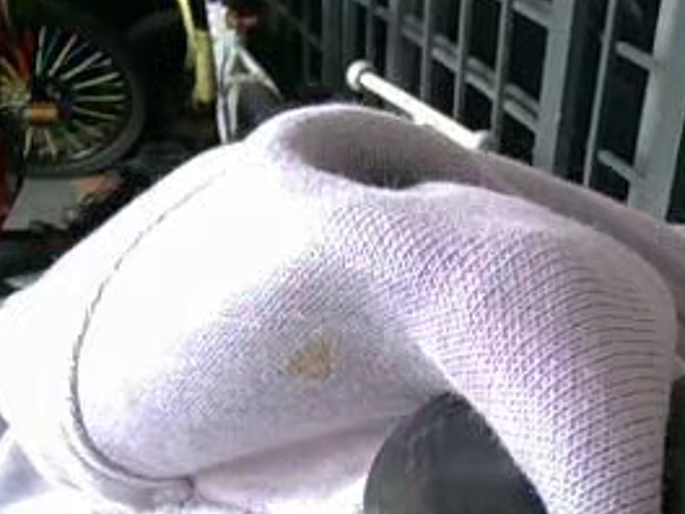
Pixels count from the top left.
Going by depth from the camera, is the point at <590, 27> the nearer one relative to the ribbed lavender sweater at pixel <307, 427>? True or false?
False.
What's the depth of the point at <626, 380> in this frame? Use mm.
71 millimeters.
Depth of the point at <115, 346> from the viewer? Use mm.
115 millimeters.
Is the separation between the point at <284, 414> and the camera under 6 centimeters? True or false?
False.
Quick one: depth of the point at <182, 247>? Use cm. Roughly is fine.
11 centimeters.
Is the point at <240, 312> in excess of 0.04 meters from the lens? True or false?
True.
